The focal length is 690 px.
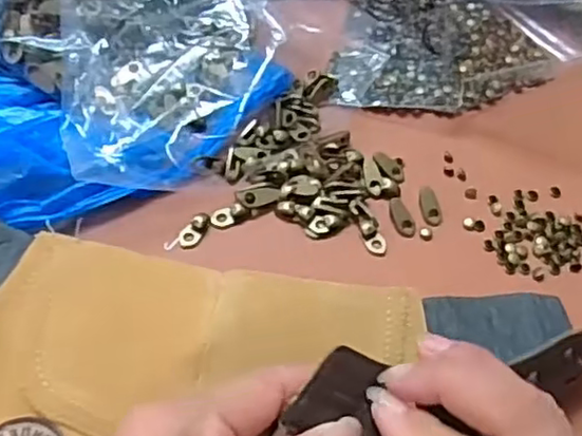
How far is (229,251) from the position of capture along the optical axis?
1.029 feet

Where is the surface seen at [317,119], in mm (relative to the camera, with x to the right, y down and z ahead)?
(13, -49, 345)

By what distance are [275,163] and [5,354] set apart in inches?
5.51

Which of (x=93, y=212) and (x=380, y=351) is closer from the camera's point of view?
(x=380, y=351)

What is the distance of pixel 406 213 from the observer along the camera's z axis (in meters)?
0.32

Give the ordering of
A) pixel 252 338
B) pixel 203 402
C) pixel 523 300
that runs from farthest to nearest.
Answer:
1. pixel 523 300
2. pixel 252 338
3. pixel 203 402

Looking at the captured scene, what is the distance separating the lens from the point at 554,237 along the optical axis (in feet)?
1.04

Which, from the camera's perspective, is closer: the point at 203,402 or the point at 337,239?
the point at 203,402

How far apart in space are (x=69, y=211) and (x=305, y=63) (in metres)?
0.14

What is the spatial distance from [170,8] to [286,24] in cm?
6.2

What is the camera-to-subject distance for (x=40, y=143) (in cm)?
31.1

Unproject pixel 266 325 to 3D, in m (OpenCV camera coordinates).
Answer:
(-0.009, 0.040, 0.266)

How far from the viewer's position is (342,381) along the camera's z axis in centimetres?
22.8

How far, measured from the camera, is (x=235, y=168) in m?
0.33

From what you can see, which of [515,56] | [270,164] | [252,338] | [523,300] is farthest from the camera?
[515,56]

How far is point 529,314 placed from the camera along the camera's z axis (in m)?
0.30

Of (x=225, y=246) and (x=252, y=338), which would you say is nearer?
(x=252, y=338)

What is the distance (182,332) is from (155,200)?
8.1 centimetres

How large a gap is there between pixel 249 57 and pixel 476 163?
13.1cm

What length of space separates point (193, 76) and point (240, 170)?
65 millimetres

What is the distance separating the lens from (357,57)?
1.217ft

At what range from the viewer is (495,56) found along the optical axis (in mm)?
374

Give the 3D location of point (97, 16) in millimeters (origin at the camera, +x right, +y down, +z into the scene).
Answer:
(-100, -104, 358)
